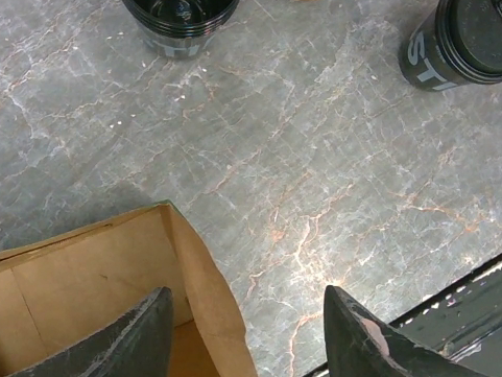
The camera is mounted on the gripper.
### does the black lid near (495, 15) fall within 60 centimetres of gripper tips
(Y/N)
Y

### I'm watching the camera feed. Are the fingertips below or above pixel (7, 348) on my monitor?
above

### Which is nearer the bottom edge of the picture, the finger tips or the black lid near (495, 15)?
the finger tips

